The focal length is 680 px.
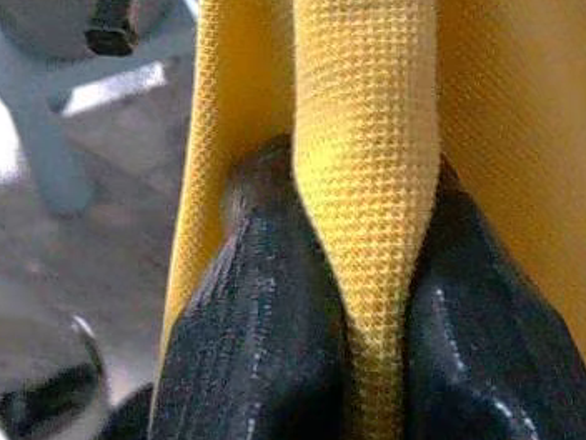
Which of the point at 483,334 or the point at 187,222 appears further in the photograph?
the point at 187,222

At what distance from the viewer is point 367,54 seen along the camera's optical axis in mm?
67

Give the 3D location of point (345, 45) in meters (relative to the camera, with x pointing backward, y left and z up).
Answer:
(-0.067, -0.005, 0.018)

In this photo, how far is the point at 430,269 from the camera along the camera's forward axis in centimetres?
6.4

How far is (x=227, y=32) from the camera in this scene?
86mm

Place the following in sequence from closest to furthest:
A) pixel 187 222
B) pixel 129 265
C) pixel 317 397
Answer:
pixel 317 397, pixel 187 222, pixel 129 265

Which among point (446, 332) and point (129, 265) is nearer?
point (446, 332)

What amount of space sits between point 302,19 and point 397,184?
21mm

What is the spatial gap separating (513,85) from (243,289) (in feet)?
0.168

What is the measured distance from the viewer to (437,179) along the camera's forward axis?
2.70 inches

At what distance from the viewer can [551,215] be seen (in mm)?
101

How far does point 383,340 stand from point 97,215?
99.6cm

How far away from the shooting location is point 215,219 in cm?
9.9

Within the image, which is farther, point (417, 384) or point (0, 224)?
point (0, 224)

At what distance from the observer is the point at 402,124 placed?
66 mm

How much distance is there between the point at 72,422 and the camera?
0.563m

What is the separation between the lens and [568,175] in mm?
101

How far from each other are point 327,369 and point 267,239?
0.015 m

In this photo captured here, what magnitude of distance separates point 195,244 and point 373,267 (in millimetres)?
42

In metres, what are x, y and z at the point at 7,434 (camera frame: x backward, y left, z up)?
(-0.532, 0.215, -0.160)

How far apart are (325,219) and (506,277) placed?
0.70 inches

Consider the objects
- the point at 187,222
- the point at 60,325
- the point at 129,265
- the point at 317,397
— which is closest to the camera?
the point at 317,397

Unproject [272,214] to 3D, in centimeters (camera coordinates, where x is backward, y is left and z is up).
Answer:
(-7.0, 0.2, 0.1)
